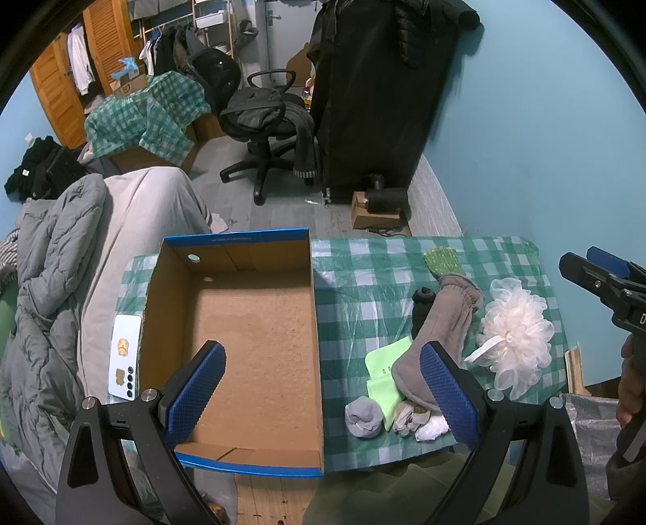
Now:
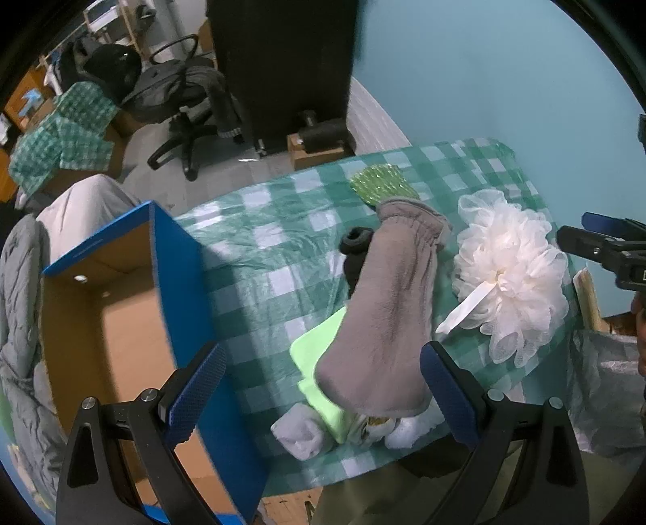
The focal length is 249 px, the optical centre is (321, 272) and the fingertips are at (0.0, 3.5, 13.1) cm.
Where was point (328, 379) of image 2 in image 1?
[401, 373]
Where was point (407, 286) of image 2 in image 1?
[452, 329]
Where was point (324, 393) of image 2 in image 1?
[398, 382]
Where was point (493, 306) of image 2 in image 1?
[501, 352]
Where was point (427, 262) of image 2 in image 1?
[466, 317]
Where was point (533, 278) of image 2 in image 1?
[529, 337]
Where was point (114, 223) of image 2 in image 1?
[269, 231]
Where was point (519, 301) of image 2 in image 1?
[518, 350]
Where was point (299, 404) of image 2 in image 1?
[364, 396]
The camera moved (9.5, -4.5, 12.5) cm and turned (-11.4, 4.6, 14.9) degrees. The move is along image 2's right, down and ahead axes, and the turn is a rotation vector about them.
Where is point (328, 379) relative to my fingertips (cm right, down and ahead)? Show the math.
Match in image 1: (401, 373)
Lens distortion: small
Corrected for the turn = (401, 373) rotated by (11.4, -4.6, -14.9) degrees = (392, 298)
Shift in y = 298 - 379 = -81 px
Pixels from centre = 298 - 272 = 26 px
Depth = (focal length · move down - pixels from centre · move ahead) / shift = (249 · (-4.5) - 26 · 12.5) / (-81) = (-1120.5 - 325) / (-81) = -1445.5 / (-81) = 17.8 cm
Right of the camera ≈ 0.6 cm
Down from the camera ≈ 8.1 cm
Offset = (right, down, depth) - fingertips = (0.6, 8.1, 17.8) - (0.0, 3.5, 13.1) = (0.6, 4.6, 4.7) cm
Is that point where the fingertips would close? no
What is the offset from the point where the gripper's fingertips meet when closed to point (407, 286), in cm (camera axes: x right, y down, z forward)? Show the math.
Match in image 1: (452, 329)
Lens distortion: large, but it mostly cancels out here
Corrected for the turn = (452, 329) rotated by (11.4, -4.6, -14.9) degrees = (430, 247)
Shift in y = 247 - 286 = -39 px
Pixels from centre = 247 - 272 = -25 px
Depth = (focal length · move down - pixels from centre · move ahead) / shift = (249 · (-4.5) - (-25) · 12.5) / (-39) = (-1120.5 - (-312.5)) / (-39) = -808 / (-39) = 20.7 cm
Right of the camera ≈ 7.4 cm
Down from the camera ≈ 1.2 cm
Offset = (right, down, depth) - fingertips = (7.4, 1.2, 20.7) - (0.0, 3.5, 13.1) = (7.4, -2.3, 7.6) cm
Is that point where the fingertips would close? no
